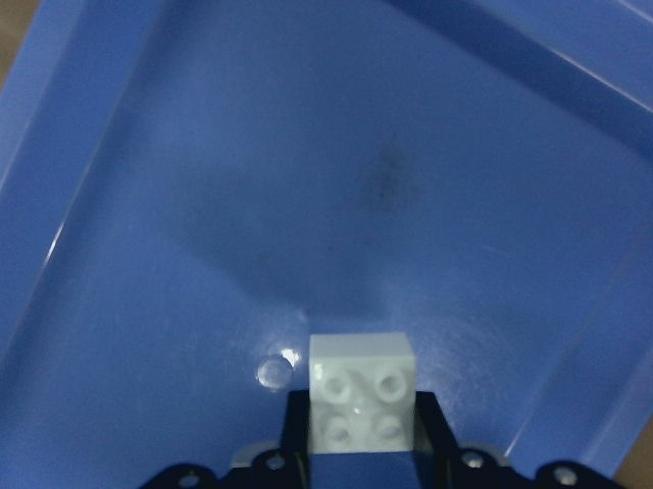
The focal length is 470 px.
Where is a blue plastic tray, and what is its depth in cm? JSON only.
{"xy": [239, 178], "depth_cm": 19.3}
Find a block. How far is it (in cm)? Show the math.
Location: (361, 374)
Edges: (310, 393), (414, 392)
Apparent size = √((414 - 310)² + (393 - 392)²) = 104 px
True size ≈ 3.2 cm
Distance from the camera = focal length × true size / apparent size = 470 × 3.2 / 104 = 14.5 cm
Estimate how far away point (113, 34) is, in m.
0.18
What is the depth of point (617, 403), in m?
0.19
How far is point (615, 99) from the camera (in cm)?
18.4
